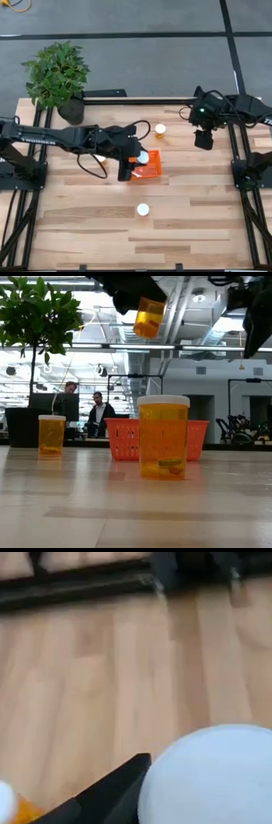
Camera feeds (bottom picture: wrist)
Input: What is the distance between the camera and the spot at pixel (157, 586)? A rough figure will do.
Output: 517mm
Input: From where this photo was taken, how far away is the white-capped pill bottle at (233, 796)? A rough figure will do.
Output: 79mm
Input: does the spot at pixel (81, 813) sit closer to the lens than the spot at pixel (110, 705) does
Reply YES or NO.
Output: YES
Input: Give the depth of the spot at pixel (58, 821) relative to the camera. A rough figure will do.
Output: 68mm
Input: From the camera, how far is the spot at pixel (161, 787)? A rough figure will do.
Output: 86mm
